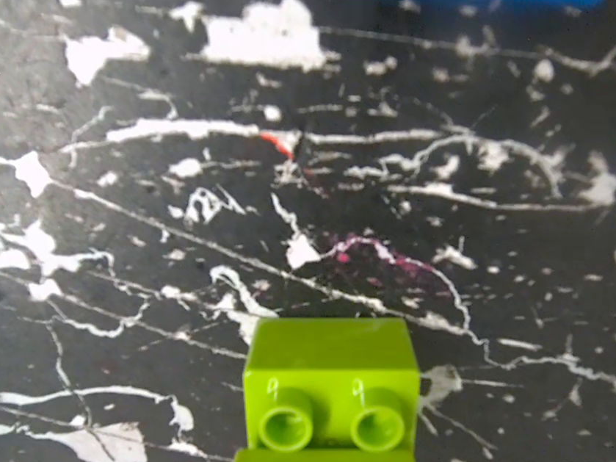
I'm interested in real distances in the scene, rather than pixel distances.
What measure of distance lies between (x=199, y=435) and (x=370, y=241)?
61mm

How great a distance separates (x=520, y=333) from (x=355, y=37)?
0.216 feet

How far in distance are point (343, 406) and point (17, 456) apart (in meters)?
0.090

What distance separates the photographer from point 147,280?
103 mm

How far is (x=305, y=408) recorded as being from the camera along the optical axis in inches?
3.07

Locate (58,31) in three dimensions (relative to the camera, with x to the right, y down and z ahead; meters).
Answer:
(-0.042, -0.031, 0.089)

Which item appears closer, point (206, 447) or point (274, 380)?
point (274, 380)

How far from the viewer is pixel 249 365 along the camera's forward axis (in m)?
0.082

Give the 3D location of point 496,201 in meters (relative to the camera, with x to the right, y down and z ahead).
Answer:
(0.036, -0.005, 0.095)

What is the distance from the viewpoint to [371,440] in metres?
0.079

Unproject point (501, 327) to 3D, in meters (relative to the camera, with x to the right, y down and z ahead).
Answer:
(0.042, 0.020, 0.103)

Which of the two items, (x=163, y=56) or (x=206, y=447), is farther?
(x=206, y=447)

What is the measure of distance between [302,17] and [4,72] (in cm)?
5.3

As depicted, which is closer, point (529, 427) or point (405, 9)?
point (405, 9)

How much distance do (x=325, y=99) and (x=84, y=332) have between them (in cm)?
6.9

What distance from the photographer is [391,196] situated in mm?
95

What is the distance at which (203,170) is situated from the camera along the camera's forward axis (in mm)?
96

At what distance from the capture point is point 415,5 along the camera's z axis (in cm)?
8.5

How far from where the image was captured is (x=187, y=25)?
0.088m

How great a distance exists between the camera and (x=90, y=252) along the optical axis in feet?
0.334

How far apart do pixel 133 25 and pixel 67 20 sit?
11mm
